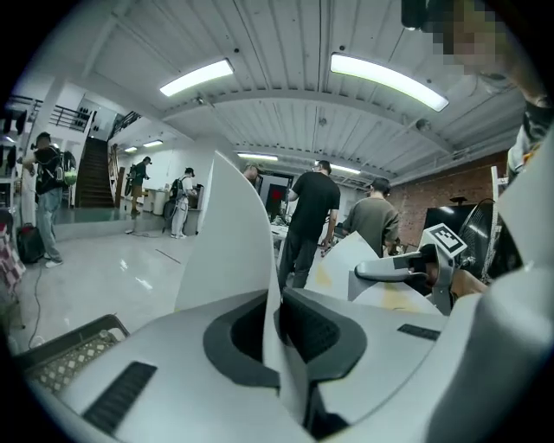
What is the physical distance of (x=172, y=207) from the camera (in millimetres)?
2419

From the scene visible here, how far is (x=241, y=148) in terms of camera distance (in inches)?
145.05

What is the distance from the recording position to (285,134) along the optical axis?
276.6 cm

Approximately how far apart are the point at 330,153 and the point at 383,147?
138.7 centimetres

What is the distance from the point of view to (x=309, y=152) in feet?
11.035

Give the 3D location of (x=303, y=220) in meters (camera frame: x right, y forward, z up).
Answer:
(0.241, 1.316, 0.023)

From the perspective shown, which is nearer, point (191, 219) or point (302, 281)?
point (302, 281)

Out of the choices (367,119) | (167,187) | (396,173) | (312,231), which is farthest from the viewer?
(167,187)

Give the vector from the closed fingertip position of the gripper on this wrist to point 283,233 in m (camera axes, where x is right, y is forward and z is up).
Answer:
(0.051, 1.954, -0.119)

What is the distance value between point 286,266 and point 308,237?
0.478m

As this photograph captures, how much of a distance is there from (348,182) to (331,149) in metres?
1.867

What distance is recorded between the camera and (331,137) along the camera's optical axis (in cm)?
243.9

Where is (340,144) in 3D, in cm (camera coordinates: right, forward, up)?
(141.8, 261.9, 181.4)

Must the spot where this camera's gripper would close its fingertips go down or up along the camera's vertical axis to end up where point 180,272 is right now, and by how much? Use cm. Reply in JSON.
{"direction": "down", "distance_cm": 67.9}

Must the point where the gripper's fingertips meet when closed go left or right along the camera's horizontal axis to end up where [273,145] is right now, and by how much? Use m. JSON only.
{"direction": "left", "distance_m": 0.202}

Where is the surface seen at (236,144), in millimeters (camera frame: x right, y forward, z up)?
(-1369, 3680, 2474)

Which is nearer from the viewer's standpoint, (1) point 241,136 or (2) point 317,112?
(2) point 317,112

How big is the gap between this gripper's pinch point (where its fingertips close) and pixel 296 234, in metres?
1.284

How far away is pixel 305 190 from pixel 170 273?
2083mm

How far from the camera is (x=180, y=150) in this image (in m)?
3.222

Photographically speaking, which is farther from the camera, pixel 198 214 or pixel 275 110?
pixel 198 214

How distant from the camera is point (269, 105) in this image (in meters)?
1.846

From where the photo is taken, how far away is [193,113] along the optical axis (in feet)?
6.734

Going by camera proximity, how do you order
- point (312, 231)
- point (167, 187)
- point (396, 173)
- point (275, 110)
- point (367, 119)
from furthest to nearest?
point (167, 187)
point (396, 173)
point (275, 110)
point (367, 119)
point (312, 231)

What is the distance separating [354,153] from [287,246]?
116.61 inches

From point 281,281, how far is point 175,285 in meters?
1.372

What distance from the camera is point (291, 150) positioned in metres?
3.468
